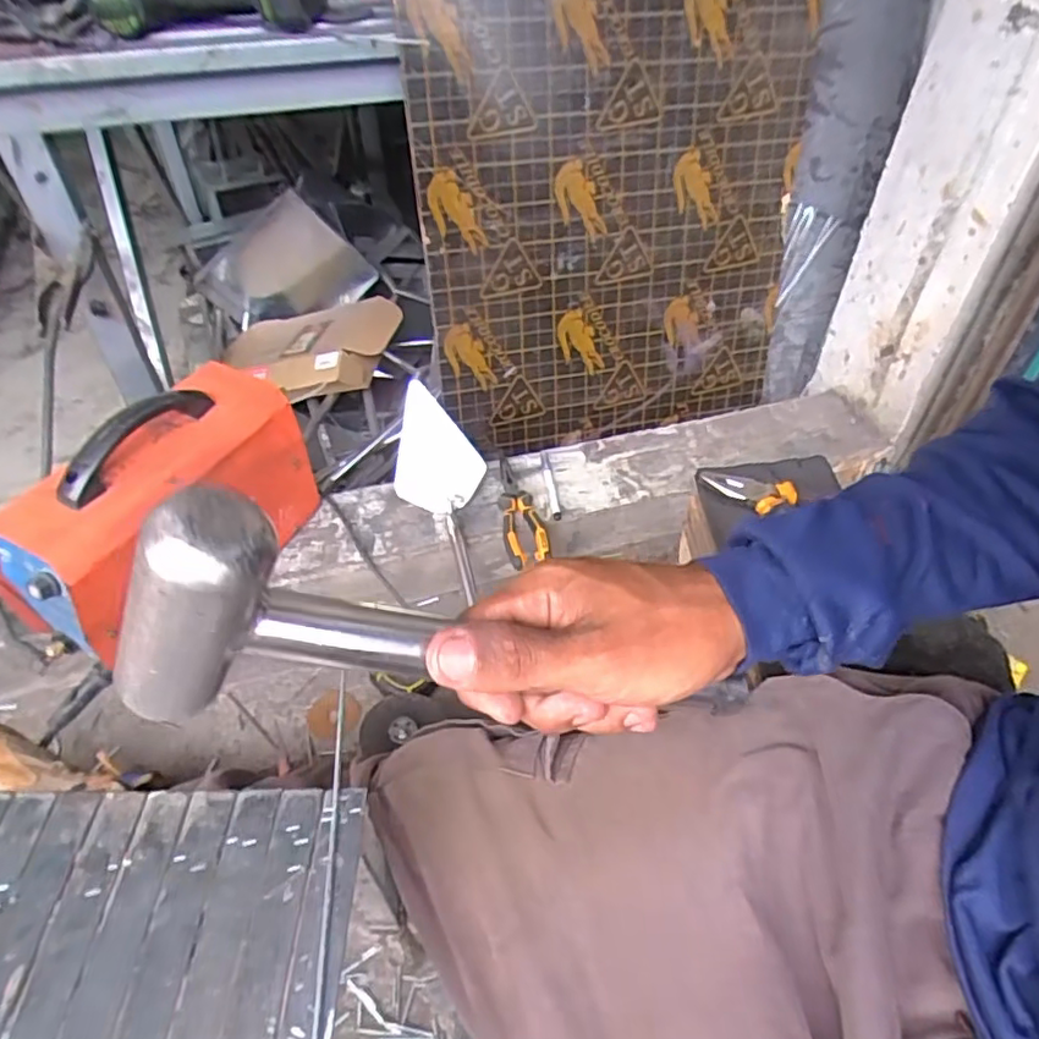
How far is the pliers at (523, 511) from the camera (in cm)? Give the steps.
Edge pixels: (500, 456), (528, 565)
True size across the view ≈ 15.3 cm
Size in the image = sqrt((528 - 500)^2 + (565 - 456)^2) = 113 px
Focal length ≈ 690 px
Distance from the camera = focal length * true size / size in the image = 690 * 15.3 / 113 = 93.4 cm
